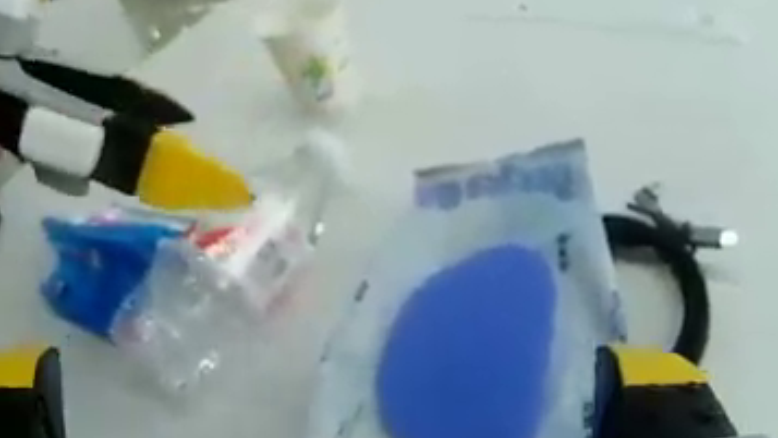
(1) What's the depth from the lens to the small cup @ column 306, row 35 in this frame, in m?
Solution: Approx. 0.342 metres
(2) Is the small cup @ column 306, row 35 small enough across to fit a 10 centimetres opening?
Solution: Yes
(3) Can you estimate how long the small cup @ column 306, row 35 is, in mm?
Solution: Approx. 93 millimetres
